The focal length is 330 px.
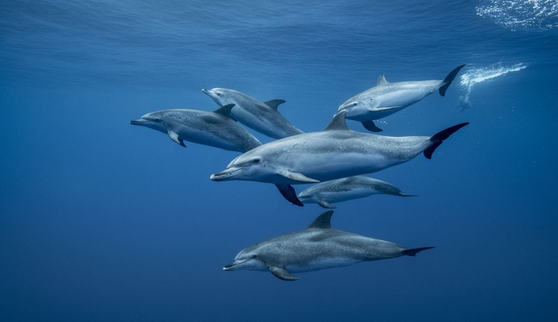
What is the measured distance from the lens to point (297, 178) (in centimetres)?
432

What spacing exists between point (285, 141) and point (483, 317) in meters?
13.0

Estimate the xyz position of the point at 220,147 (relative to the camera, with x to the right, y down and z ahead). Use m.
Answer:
(-1.19, -0.27, 6.63)

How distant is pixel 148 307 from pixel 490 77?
3097 cm

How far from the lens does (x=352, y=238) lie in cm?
559

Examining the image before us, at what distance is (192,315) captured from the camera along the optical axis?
1383cm

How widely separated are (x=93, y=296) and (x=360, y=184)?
1411 centimetres

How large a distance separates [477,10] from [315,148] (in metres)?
15.4

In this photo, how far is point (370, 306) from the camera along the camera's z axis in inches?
550

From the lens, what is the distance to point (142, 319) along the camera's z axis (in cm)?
1346

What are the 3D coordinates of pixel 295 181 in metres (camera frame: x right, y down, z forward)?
(0.22, 0.27, 4.32)

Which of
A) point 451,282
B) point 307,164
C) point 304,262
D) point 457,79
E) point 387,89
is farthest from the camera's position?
point 457,79

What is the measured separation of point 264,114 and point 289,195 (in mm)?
2330

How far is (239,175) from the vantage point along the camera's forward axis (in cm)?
448

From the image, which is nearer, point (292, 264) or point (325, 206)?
point (292, 264)

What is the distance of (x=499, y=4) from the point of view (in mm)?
14719

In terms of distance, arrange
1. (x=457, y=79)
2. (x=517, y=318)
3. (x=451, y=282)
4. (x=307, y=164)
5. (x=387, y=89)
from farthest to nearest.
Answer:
(x=457, y=79) → (x=451, y=282) → (x=517, y=318) → (x=387, y=89) → (x=307, y=164)

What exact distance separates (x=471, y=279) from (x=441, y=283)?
4.92 ft

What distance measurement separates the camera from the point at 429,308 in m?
13.7

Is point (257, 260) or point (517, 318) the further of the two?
point (517, 318)

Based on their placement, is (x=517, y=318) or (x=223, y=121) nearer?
(x=223, y=121)

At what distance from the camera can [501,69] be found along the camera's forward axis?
1013 inches

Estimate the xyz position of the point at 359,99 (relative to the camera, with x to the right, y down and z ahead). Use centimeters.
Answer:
(166, -128, 677)
